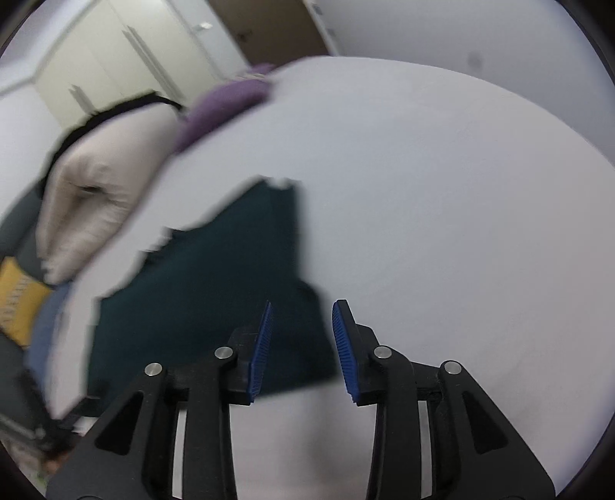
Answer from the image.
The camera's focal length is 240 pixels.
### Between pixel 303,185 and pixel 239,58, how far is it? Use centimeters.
approximately 254.1 cm

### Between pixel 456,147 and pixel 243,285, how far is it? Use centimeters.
approximately 25.5 cm

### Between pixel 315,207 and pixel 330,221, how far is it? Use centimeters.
approximately 2.8 cm

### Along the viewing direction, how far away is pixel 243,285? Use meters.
approximately 0.211 m

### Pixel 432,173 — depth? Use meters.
approximately 0.193 m

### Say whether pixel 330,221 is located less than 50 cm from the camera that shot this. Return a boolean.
true

